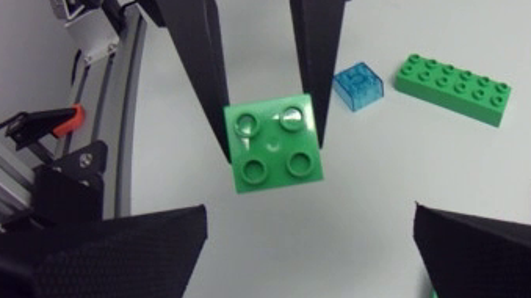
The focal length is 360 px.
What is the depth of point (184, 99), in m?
0.354
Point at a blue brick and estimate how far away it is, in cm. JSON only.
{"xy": [357, 85], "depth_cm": 29.1}
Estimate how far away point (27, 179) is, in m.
0.182
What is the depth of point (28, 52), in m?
1.318
